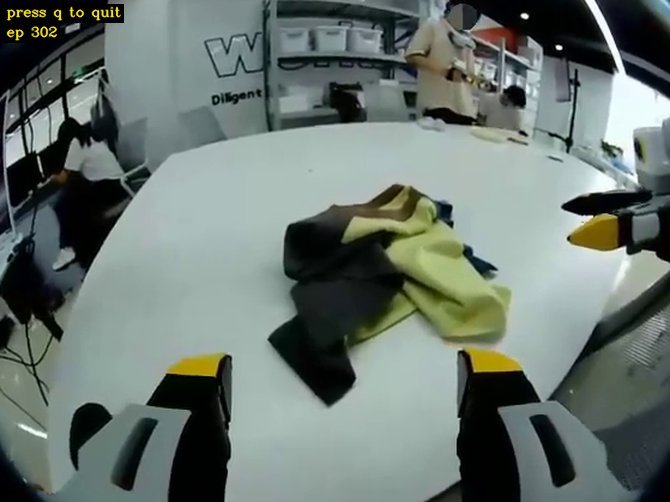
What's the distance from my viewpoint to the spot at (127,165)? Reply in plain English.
The z-distance from the camera to the spot at (127,165) is 55.3 in.

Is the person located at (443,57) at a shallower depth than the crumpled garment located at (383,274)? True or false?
False.

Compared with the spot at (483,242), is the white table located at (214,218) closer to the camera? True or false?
False.

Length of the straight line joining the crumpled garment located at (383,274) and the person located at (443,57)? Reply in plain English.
A straight line from the crumpled garment located at (383,274) to the person located at (443,57) would be 59.5 in long.

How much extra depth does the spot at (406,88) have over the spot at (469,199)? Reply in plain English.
The extra depth of the spot at (406,88) over the spot at (469,199) is 68.5 in.

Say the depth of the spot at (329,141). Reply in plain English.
Looking through the camera, the spot at (329,141) is about 31.3 in away.

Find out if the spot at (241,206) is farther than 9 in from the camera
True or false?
True.

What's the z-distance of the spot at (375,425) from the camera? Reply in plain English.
The spot at (375,425) is at a depth of 6.2 in.

